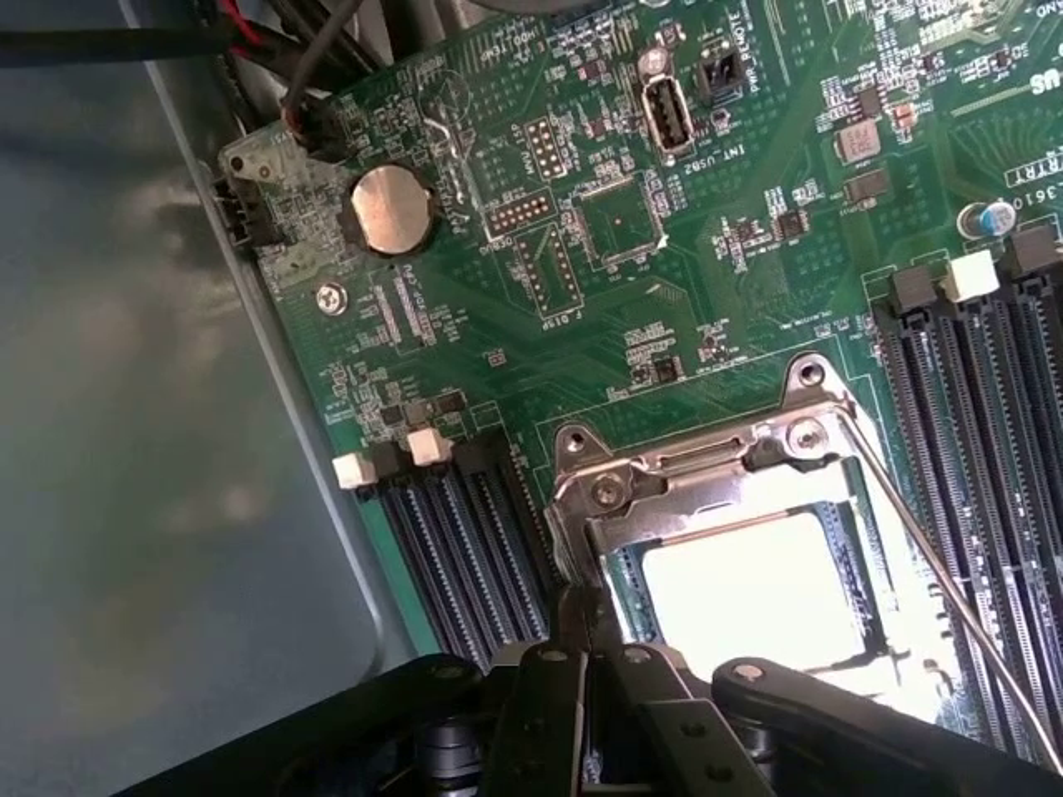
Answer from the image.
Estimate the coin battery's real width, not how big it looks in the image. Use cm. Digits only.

2.0

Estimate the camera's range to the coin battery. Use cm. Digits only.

15.2

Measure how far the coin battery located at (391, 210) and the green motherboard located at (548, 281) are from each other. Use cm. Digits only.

4.0

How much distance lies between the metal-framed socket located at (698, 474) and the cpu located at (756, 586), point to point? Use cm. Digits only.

3.0

